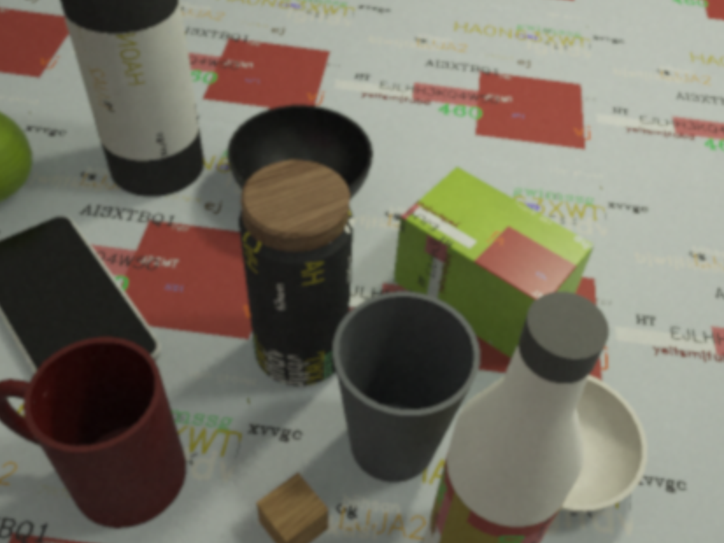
Prompt: Please report the distance between the lens and the phone seen at <56, 291>.
Response: The image puts the phone seen at <56, 291> at a depth of 556mm.

Prompt: From where this photo was taken, how far away is the cup seen at <402, 373>?
Response: The camera depth at the cup seen at <402, 373> is 489mm.

Prompt: i need the depth for the surface at <535, 104>
Response: Along the camera's viewing axis, the surface at <535, 104> is 726mm out.

Prompt: How far back from the lens is the jar seen at <297, 267>?
Response: From the lens, the jar seen at <297, 267> is about 421mm away.

Prompt: please estimate depth for the surface at <447, 191>
Response: Seen from the camera, the surface at <447, 191> lies at a depth of 544mm.

Prompt: Estimate the distance between the camera and the bottle seen at <514, 454>.
Response: The bottle seen at <514, 454> lies at roughly 318mm from the camera.

Prompt: Does the surface at <204, 370> or the surface at <167, 416> sit farther from the camera?
Response: For the surface at <204, 370> versus the surface at <167, 416>, the deeper object is the surface at <204, 370>.

Prompt: Give the 3D distance separating the bottle seen at <514, 454> and the cup seen at <402, 373>.
Response: The distance of the bottle seen at <514, 454> from the cup seen at <402, 373> is about 175mm.

